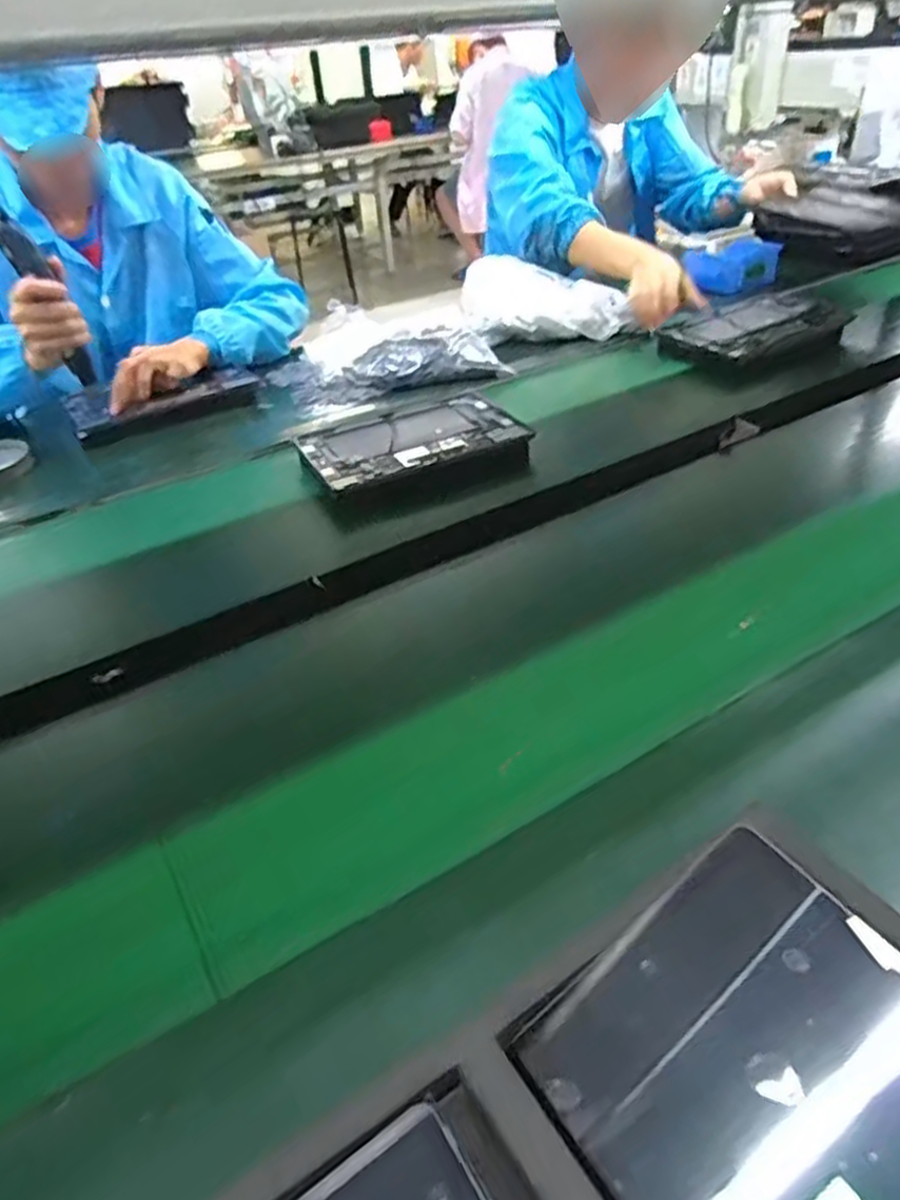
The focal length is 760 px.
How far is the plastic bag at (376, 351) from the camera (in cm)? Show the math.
Endpoints: (266, 376), (483, 333)
Actual size: about 32.2 cm
Size in pixels = sqrt((483 - 266)^2 + (376 - 333)^2) = 221 px
Depth = focal length * actual size / size in pixels = 760 * 32.2 / 221 = 110.7 cm
